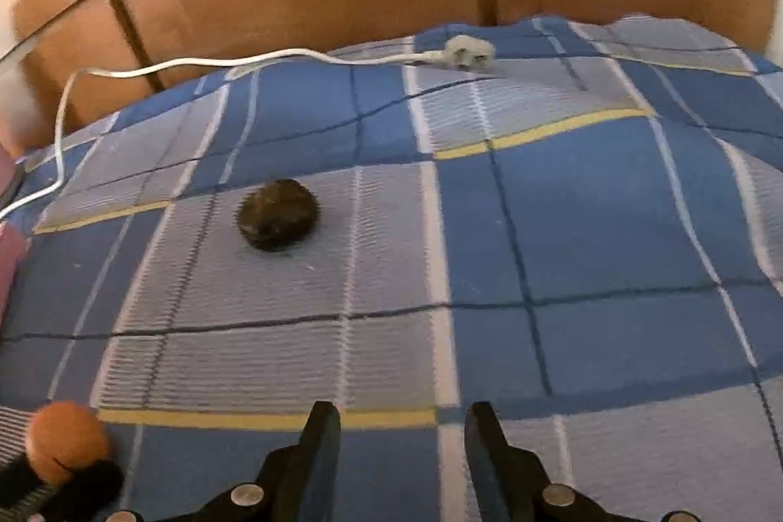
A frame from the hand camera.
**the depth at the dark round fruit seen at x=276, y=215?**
200 mm, roughly.

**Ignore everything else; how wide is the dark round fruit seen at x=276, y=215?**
Just about 41 mm.

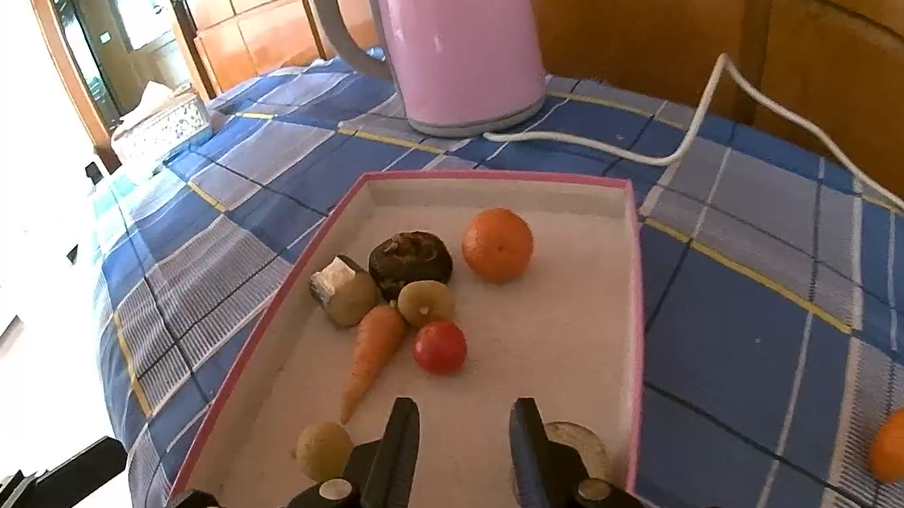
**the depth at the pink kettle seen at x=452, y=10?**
275 mm, roughly.

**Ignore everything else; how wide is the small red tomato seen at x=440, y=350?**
Just about 24 mm.

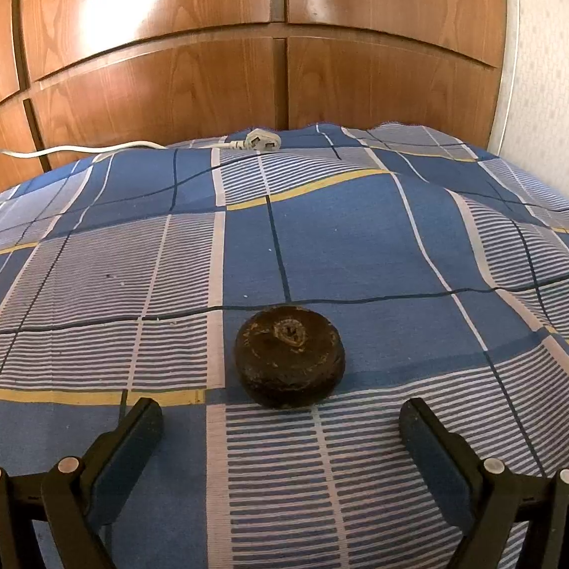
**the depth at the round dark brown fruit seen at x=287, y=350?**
107 mm, roughly.

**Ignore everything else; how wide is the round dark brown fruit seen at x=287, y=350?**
Just about 39 mm.

